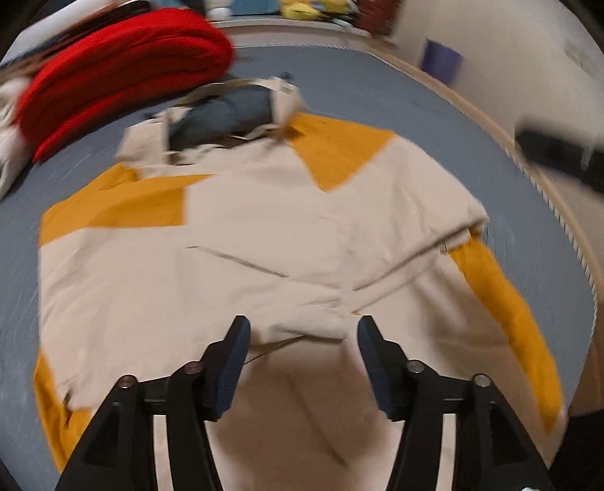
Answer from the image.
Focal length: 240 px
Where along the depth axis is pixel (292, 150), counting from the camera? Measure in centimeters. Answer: about 32.0 cm
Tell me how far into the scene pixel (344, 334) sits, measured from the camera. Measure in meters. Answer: about 0.193 m
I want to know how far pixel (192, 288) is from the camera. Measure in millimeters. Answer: about 195 mm
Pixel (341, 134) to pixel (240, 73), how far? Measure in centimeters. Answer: about 43.4 cm
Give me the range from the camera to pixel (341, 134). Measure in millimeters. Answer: about 361 mm
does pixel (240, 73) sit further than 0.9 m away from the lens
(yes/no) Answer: no
